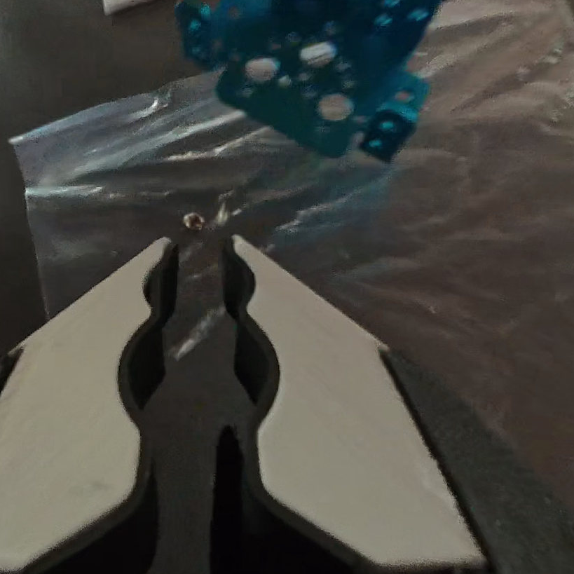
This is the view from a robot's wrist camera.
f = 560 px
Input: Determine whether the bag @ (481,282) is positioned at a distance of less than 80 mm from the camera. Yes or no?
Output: No.
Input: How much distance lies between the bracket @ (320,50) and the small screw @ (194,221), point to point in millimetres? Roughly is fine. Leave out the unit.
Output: 61
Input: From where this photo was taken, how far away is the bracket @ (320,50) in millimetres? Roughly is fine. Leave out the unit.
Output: 144
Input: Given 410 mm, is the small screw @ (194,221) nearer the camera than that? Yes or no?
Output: Yes.
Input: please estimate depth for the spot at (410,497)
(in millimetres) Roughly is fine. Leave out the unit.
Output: 73
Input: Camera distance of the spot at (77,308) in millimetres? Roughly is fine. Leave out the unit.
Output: 101
